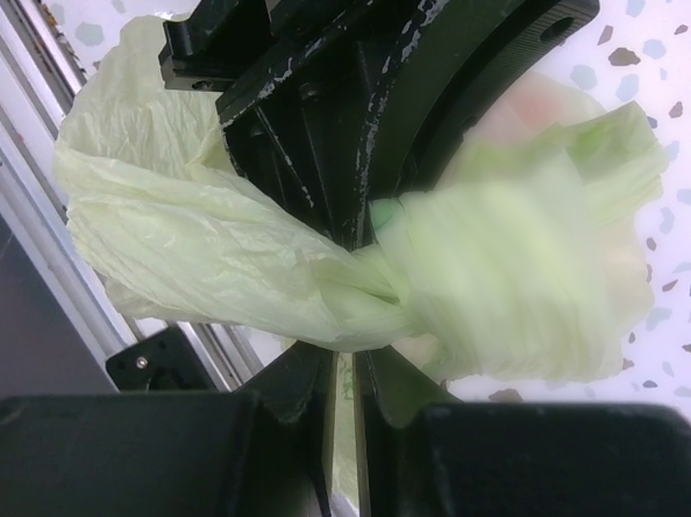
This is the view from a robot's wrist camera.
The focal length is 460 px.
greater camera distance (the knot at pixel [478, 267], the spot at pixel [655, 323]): the spot at pixel [655, 323]
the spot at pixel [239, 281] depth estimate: 108 millimetres
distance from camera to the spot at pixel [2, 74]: 332 millimetres
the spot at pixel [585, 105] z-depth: 313 millimetres
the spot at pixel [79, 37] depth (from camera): 325 millimetres
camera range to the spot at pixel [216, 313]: 108 millimetres
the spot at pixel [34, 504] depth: 29 millimetres
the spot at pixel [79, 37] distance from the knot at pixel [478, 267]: 347 millimetres
